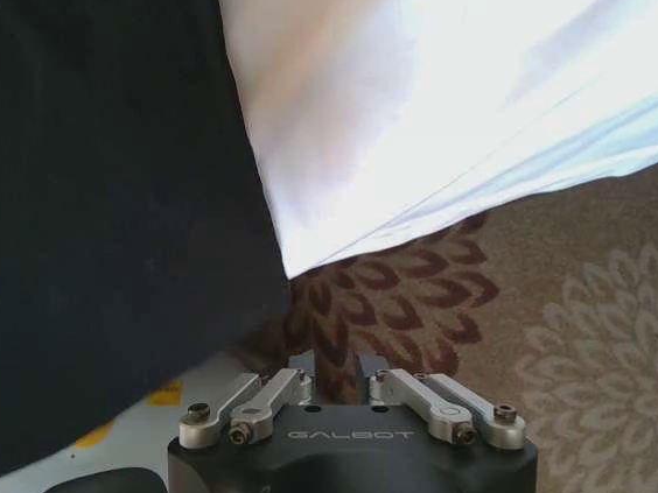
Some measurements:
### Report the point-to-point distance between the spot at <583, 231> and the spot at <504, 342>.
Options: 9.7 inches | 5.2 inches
9.7 inches

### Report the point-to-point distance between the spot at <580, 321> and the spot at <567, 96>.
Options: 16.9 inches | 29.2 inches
29.2 inches

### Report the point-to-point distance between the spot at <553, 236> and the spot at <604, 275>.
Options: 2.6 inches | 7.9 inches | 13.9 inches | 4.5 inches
4.5 inches

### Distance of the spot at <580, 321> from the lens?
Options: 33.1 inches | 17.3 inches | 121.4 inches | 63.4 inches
33.1 inches

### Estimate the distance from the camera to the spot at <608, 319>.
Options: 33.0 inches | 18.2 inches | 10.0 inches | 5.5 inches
33.0 inches

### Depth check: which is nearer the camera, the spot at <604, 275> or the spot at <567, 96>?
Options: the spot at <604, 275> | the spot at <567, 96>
the spot at <567, 96>

